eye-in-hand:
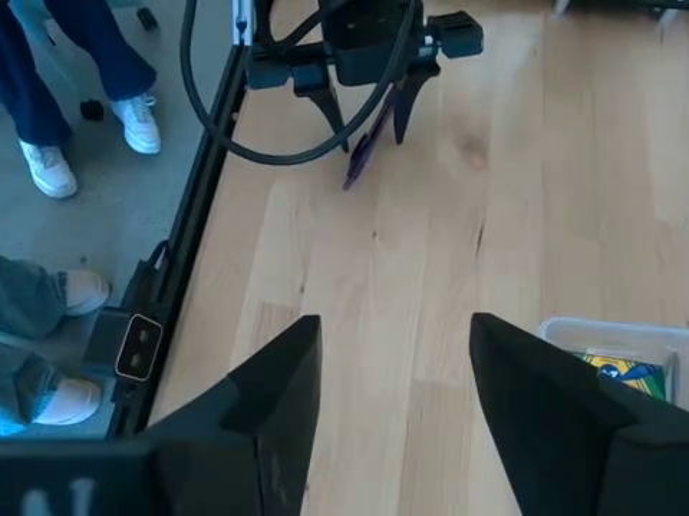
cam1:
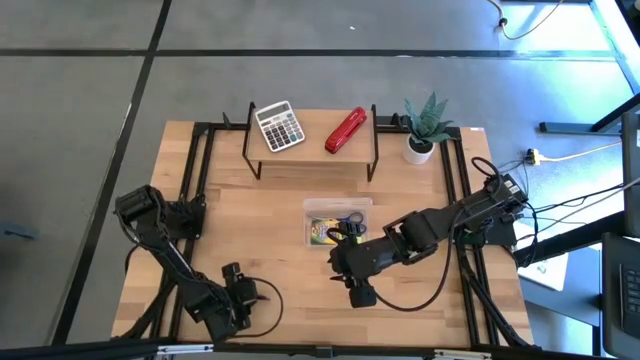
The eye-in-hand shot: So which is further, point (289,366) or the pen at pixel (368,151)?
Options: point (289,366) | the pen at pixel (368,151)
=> the pen at pixel (368,151)
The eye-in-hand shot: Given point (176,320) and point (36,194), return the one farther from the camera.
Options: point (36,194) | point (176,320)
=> point (36,194)
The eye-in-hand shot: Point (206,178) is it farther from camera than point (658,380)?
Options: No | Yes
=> Yes
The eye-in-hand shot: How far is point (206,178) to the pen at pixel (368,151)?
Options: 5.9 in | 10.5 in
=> 5.9 in
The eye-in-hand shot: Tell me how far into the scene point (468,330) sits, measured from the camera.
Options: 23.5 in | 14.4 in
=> 14.4 in
